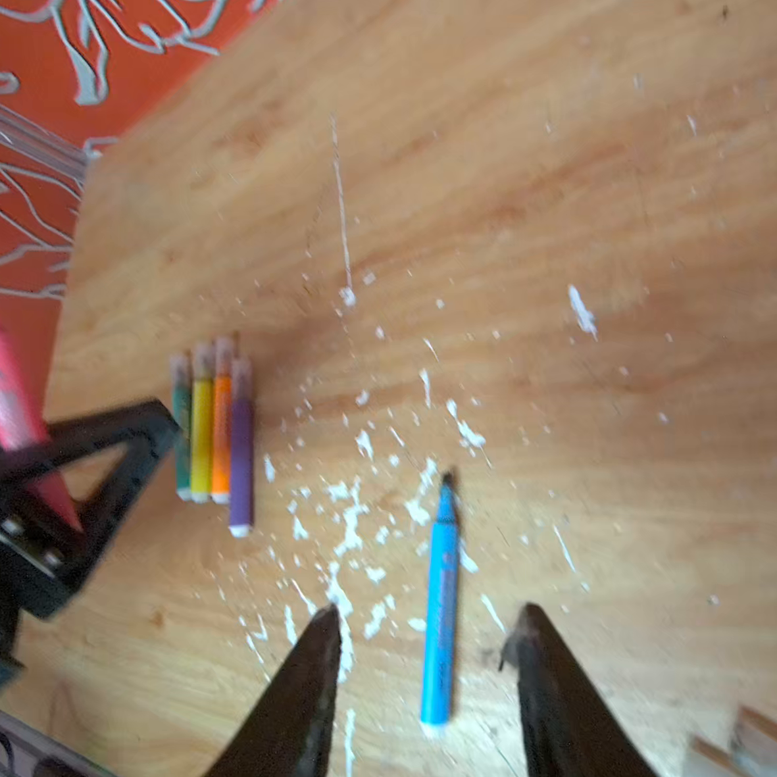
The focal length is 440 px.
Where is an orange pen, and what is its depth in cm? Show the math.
Position in the image: (226, 349)
Endpoints: (218, 502), (226, 337)
Size in pixels = sqrt((226 - 218)^2 + (502 - 337)^2) = 165 px
Physical size: about 13.6 cm
Distance = focal length * physical size / size in pixels = 440 * 13.6 / 165 = 36.3 cm
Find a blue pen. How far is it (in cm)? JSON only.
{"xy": [441, 612], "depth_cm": 23.5}
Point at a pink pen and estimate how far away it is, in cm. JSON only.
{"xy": [20, 428], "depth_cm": 18.1}
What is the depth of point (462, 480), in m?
0.258
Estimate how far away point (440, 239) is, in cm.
30.1
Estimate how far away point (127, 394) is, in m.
0.495
